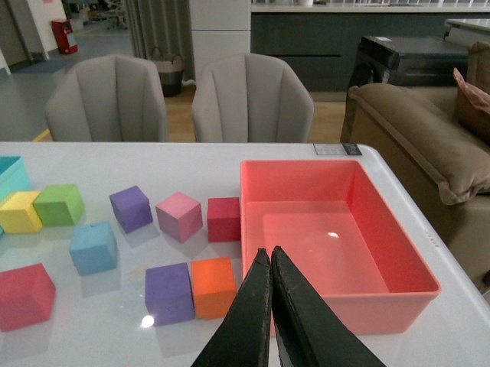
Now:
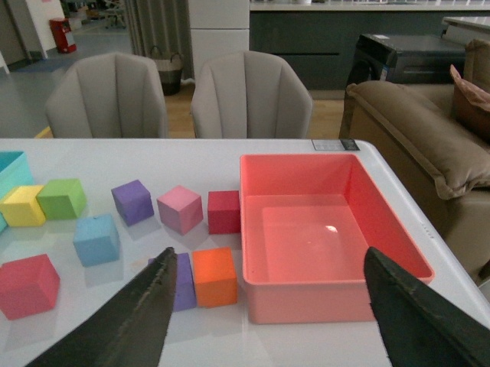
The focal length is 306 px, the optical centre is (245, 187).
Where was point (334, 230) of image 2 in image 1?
[337, 238]
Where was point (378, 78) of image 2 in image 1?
[380, 80]
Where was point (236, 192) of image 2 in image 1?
[237, 199]
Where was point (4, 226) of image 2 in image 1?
[0, 233]
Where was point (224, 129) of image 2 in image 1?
[225, 132]
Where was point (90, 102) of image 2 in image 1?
[90, 104]
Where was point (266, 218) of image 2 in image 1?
[266, 225]
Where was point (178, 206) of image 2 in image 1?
[177, 213]
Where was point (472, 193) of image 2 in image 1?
[476, 199]
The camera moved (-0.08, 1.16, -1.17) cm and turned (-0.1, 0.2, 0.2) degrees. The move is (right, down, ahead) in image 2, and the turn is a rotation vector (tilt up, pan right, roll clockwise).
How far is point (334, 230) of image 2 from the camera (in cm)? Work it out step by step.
Match in image 1: (337, 238)
Lens distortion: small
Corrected for the turn = (337, 238) rotated by (0.1, -0.2, -0.2) degrees = (336, 237)
Shift in y = 237 − 230 = 7 px, too small to triangulate
Depth by eye ≈ 59.4 cm
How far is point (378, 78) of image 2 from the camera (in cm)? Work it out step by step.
Match in image 1: (380, 80)
Lens distortion: small
Corrected for the turn = (380, 80) rotated by (0.1, -0.2, -0.2) degrees = (378, 79)
Shift in y = 79 − 78 = 1 px, too small to triangulate
Depth by eye ≈ 181.7 cm
